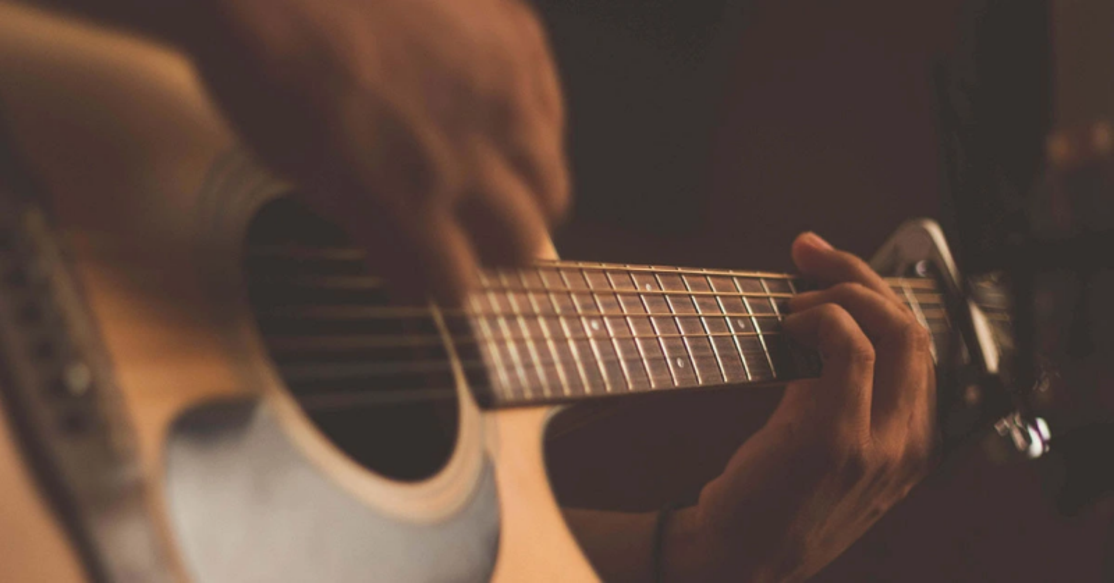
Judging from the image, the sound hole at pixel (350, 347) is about 10.0 centimetres long.
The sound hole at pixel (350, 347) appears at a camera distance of 30.2 centimetres.
